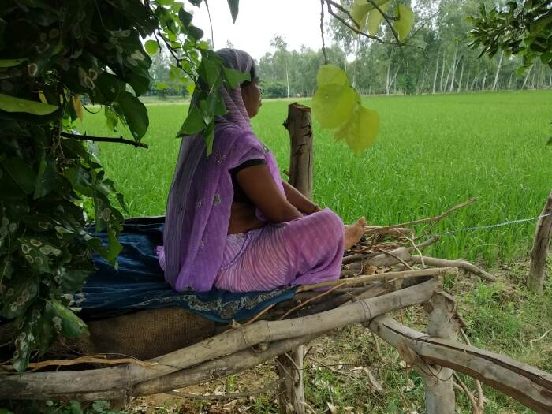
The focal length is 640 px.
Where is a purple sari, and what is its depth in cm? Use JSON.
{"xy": [214, 200], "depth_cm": 201.3}
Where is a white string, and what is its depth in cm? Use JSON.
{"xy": [491, 225], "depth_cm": 319.0}
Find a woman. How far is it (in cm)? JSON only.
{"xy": [245, 210], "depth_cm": 216.5}
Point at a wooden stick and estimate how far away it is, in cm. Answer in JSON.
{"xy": [381, 277], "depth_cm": 196.7}
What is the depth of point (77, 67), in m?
1.25
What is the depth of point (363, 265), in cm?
223.2
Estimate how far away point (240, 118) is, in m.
2.15
